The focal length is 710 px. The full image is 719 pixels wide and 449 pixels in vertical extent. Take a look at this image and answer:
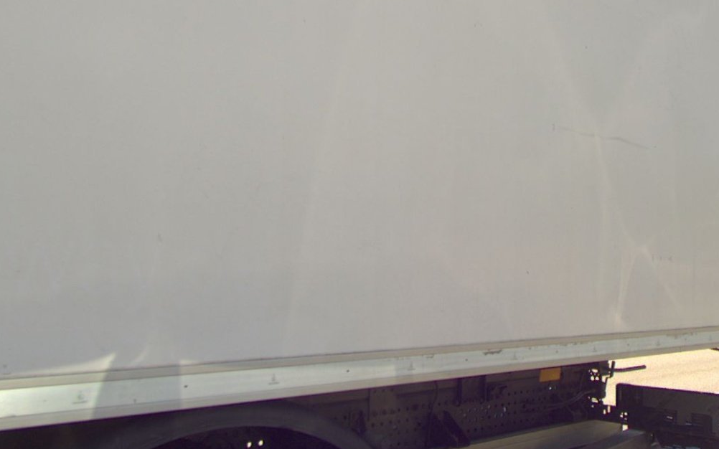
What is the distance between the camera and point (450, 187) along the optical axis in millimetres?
2091

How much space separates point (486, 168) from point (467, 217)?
0.55 ft

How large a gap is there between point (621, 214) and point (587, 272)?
0.30m

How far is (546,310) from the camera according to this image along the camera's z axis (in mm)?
2529

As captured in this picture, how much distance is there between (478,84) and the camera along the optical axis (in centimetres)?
224

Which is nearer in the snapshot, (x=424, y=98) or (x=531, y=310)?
(x=424, y=98)

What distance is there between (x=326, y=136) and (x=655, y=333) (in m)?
1.77

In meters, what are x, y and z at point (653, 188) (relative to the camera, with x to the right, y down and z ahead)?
(1.26, -0.15, 2.97)

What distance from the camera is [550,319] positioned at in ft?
8.27

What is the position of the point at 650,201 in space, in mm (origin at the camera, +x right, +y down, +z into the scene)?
(1245, -96, 2966)

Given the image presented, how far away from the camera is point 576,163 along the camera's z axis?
8.74 feet

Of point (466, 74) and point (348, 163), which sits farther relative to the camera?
point (466, 74)

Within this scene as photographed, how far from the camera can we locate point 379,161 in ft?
6.89

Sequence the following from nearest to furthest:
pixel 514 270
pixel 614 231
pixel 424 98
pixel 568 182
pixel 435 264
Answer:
pixel 435 264, pixel 424 98, pixel 514 270, pixel 568 182, pixel 614 231

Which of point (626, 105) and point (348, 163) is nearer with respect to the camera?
point (348, 163)

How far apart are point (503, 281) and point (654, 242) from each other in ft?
3.35

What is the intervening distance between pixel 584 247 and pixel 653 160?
626 mm

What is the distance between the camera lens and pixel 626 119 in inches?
113

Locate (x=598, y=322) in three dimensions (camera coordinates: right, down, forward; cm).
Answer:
(94, 37, 271)

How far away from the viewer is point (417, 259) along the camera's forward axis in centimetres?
218

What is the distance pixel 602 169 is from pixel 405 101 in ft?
3.37

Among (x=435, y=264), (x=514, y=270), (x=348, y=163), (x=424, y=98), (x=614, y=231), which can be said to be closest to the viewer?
(x=348, y=163)

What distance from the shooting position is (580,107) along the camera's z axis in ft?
8.79
